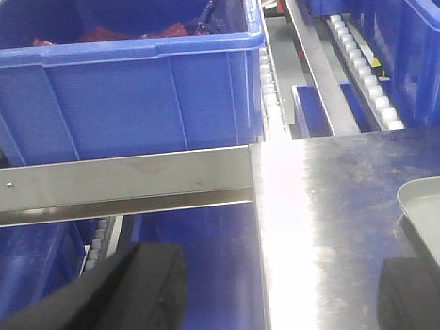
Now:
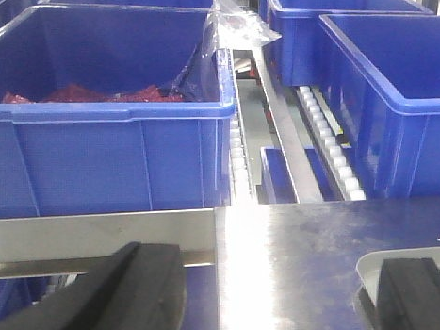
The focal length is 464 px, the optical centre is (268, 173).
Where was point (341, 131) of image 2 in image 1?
[377, 63]
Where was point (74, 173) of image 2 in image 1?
[108, 115]
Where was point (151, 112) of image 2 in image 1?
[178, 47]
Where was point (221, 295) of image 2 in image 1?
[261, 228]
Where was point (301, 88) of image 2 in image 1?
[332, 17]
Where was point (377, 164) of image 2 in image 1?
[416, 91]
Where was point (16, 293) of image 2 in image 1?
[67, 237]
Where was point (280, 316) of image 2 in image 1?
[321, 245]
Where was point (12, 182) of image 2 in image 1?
[50, 127]
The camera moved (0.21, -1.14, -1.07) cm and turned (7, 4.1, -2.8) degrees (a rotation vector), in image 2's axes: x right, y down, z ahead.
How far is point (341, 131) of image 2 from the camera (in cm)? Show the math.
In image 1: (377, 63)
Lens distortion: small
With the camera's turn undone = (377, 63) rotated by (-7, -4.1, 2.8) degrees = (344, 127)
Disparity in y = 127 - 131 = -4 px, too small to triangulate
Depth ≈ 89.1 cm
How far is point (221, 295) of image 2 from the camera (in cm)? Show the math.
In image 1: (261, 228)
Lens distortion: small
With the camera's turn undone = (261, 228) rotated by (-7, -4.1, 2.8) degrees = (223, 286)
Disparity in y = 286 - 295 = -9 px, too small to triangulate
Depth ≈ 44.9 cm
